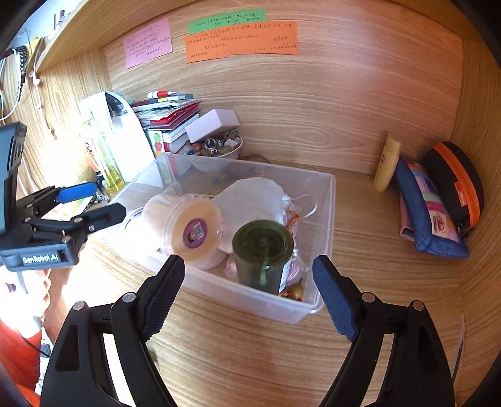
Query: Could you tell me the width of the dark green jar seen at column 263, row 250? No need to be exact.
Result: I'd estimate 37 mm.
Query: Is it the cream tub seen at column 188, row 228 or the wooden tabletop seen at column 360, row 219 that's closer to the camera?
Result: That would be the cream tub.
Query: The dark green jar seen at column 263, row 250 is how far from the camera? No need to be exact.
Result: Estimated at 120 mm.
